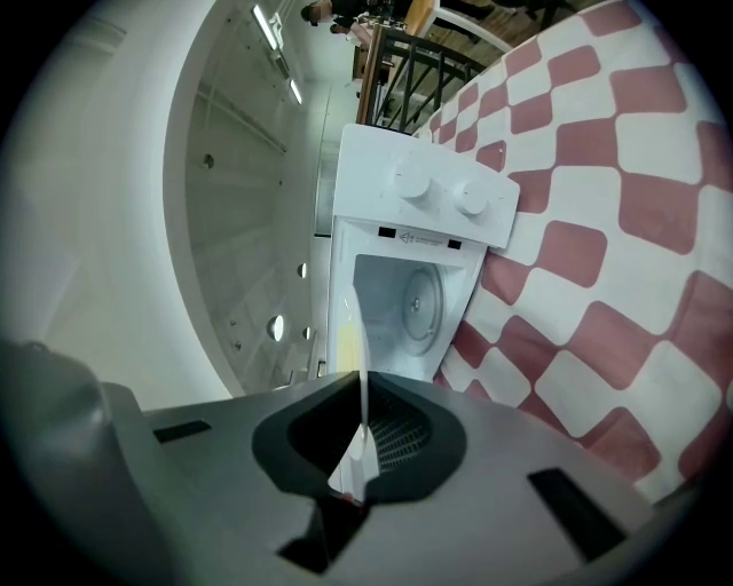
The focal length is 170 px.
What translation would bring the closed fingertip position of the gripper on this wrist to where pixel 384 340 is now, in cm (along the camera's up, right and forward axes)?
(-10.4, 5.7, 40.7)

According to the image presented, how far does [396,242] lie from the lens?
0.219 meters

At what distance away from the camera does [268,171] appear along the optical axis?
3.385 metres

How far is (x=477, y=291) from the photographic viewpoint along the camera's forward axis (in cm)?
27.9

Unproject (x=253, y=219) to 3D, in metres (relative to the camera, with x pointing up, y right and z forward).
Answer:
(1.564, -2.551, 3.326)

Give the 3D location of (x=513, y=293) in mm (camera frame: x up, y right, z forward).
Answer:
(-7, 209, 206)

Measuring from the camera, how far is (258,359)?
3.673 metres

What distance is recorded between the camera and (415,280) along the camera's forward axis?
0.426m

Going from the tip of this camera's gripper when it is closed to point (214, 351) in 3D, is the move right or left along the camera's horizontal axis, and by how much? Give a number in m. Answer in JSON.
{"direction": "left", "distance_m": 1.394}

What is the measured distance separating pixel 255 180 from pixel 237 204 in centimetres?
82.1

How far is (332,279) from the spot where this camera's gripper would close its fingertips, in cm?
14.3

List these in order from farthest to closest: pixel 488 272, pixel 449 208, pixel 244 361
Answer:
1. pixel 244 361
2. pixel 488 272
3. pixel 449 208

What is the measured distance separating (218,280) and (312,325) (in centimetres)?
425.2

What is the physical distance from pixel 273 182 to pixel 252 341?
3974 mm

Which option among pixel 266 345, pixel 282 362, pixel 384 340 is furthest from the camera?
pixel 282 362

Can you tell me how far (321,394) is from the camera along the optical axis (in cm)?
7.4

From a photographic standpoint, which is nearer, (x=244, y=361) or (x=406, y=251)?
(x=406, y=251)

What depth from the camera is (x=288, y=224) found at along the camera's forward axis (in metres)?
4.581

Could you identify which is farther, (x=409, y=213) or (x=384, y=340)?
(x=384, y=340)

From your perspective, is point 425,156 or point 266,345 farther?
point 266,345

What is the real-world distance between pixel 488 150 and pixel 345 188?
0.299 m

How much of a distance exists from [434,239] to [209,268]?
3.367 meters

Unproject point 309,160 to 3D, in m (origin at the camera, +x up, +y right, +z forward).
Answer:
(3.462, -1.562, 3.933)

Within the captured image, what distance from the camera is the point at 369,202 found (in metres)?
0.165

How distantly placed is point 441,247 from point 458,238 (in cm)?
2.9

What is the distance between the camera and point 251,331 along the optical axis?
3.504m

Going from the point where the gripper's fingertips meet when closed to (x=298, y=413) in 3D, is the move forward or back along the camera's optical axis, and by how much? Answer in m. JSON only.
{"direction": "back", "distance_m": 0.050}
